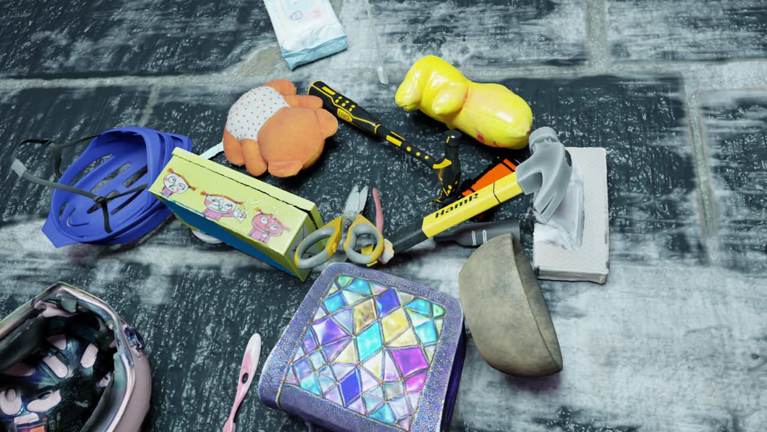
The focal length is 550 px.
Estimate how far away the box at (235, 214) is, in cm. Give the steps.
Edges: (161, 173), (303, 239)
Actual span across the view ~ 21.6 cm
Span in pixels = sqrt((303 - 161)**2 + (239 - 173)**2) = 157 px
Distance from the camera = focal length * actual span / span in pixels = 550 * 21.6 / 157 = 75.7 cm
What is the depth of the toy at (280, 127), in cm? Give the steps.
Edges: (224, 127), (337, 127)
Actual span across the view ~ 17.3 cm
Span in pixels = 337 - 224 = 113 px
Distance from the camera = focal length * actual span / span in pixels = 550 * 17.3 / 113 = 84.2 cm
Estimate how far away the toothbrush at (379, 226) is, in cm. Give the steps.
Edges: (377, 188), (384, 264)
Actual span across the view ~ 10.1 cm
Span in pixels = sqrt((384 - 377)**2 + (264 - 188)**2) = 76 px
Distance from the camera = focal length * actual span / span in pixels = 550 * 10.1 / 76 = 73.1 cm
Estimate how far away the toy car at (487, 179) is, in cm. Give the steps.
Edges: (518, 162), (474, 217)
Actual span across the view ~ 9.6 cm
Span in pixels = sqrt((518 - 474)**2 + (217 - 162)**2) = 70 px
Distance from the camera = focal length * actual span / span in pixels = 550 * 9.6 / 70 = 75.4 cm
